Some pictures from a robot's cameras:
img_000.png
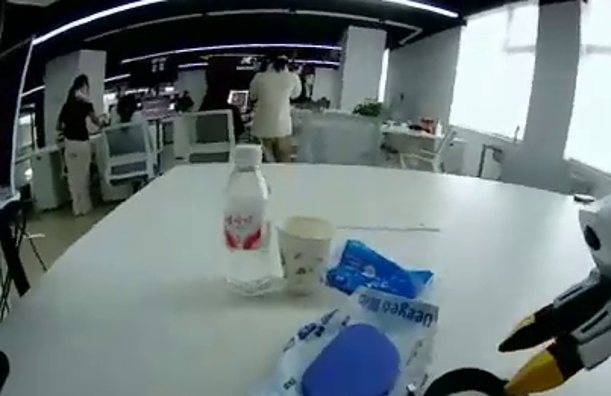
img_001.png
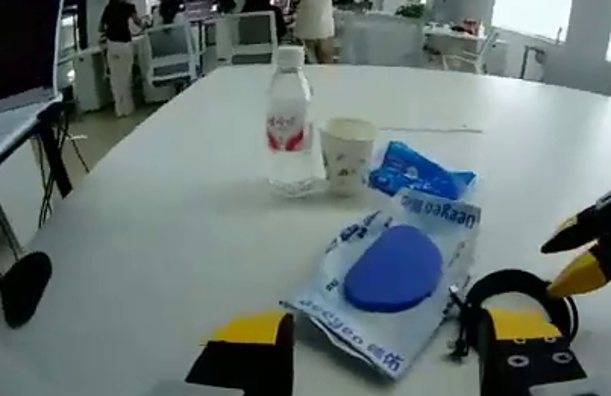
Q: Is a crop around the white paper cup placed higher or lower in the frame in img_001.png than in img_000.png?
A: Higher
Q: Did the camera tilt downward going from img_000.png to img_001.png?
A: Yes
